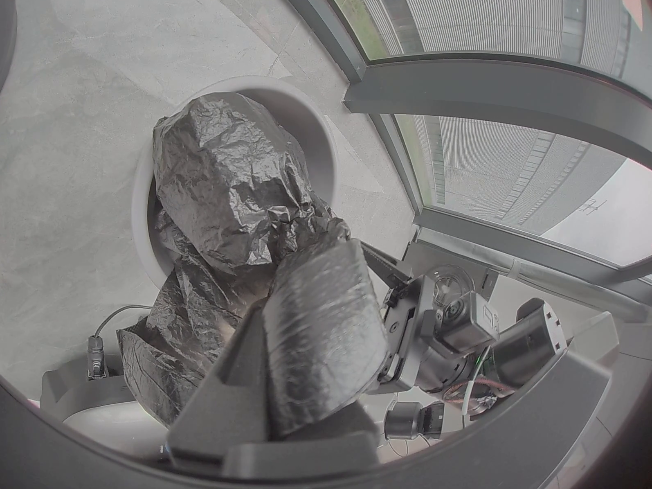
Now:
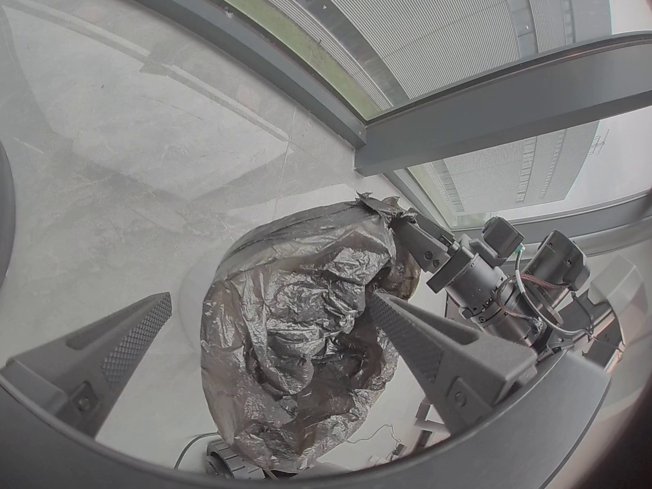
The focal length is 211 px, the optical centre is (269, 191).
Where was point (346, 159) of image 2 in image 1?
[337, 89]
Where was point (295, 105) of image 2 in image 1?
[300, 20]
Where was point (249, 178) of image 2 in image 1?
[232, 67]
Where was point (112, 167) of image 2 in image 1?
[107, 28]
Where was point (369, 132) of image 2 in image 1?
[369, 71]
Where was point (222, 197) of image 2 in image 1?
[202, 76]
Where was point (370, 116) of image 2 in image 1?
[375, 57]
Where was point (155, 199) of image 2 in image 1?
[139, 62]
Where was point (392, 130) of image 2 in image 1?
[391, 74]
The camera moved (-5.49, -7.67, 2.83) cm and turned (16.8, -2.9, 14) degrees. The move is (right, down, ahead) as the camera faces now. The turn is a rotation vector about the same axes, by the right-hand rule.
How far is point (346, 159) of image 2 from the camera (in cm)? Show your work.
Match in image 1: (337, 89)
Lens distortion: too large to triangulate
Estimated depth ~ 60.1 cm
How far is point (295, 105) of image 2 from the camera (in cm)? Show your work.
Match in image 1: (300, 20)
Lens distortion: too large to triangulate
Estimated depth ~ 51.3 cm
